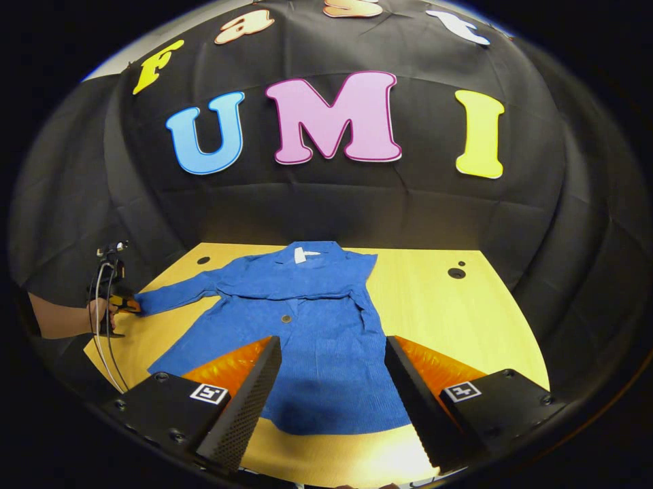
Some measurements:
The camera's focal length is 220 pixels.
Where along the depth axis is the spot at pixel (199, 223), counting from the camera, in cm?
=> 77.3cm.
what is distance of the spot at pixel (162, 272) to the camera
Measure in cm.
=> 82.8cm.
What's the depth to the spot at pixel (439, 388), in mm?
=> 70mm.
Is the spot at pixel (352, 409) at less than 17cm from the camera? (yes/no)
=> No.
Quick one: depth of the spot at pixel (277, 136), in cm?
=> 52.9cm.
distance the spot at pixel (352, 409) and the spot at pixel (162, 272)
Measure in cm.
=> 103.8cm.
